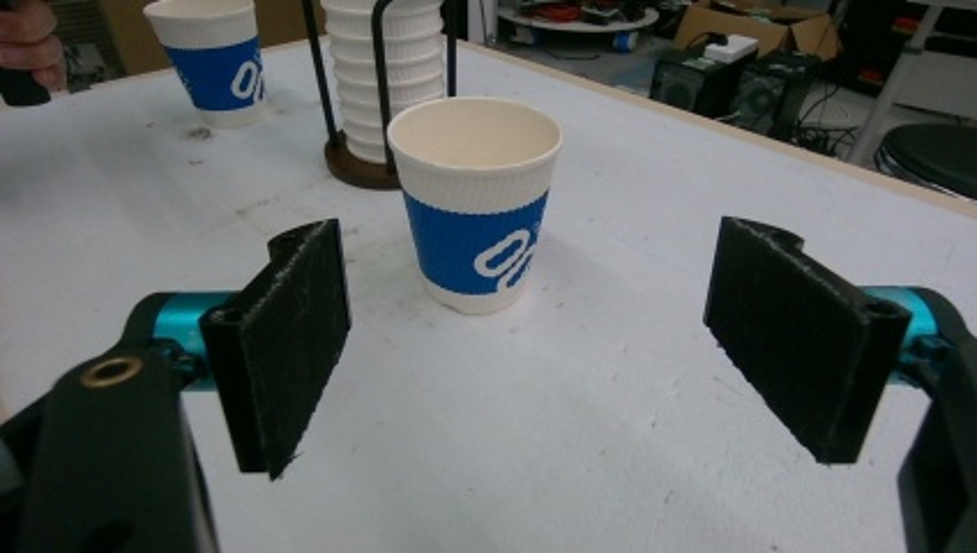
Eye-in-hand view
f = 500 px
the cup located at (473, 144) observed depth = 0.261 meters
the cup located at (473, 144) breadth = 0.063 meters
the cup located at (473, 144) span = 0.109 meters
